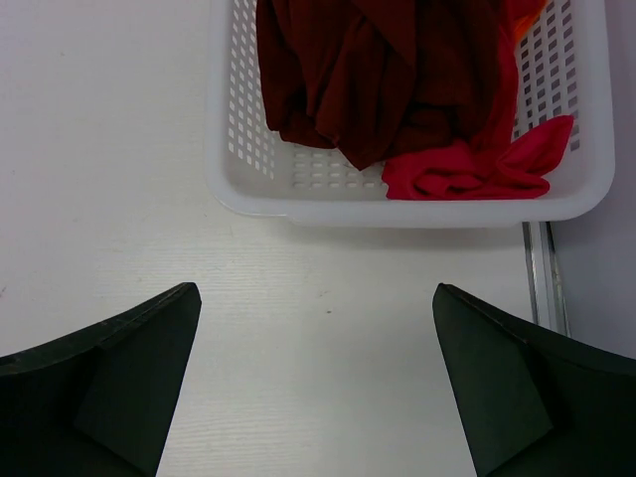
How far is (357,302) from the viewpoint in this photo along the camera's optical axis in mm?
341

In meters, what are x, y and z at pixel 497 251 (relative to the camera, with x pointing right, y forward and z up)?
(0.160, 0.341, -0.013)

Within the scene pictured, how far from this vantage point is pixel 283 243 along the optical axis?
353 mm

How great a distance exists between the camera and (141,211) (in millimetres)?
366

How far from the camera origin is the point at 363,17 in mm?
255

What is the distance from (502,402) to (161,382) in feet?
0.30

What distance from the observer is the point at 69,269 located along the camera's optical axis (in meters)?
0.36

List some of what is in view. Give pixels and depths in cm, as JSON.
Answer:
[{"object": "dark maroon t-shirt", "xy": [378, 70], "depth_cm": 26.5}, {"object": "metal rail", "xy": [545, 278], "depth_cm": 34.4}, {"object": "white basket", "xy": [397, 205], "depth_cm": 24.8}]

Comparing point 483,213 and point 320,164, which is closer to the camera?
point 483,213

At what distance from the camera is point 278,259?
0.35 m

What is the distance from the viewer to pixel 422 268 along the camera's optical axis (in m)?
0.34

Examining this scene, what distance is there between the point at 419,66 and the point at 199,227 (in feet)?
0.75

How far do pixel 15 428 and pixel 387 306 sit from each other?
0.30 m

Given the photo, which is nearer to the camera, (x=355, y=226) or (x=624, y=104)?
(x=355, y=226)

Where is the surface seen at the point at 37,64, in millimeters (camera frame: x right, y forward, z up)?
(-285, 397, 177)

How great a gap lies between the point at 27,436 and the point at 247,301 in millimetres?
285

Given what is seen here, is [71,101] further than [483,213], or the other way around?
[71,101]

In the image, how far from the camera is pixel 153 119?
379 millimetres
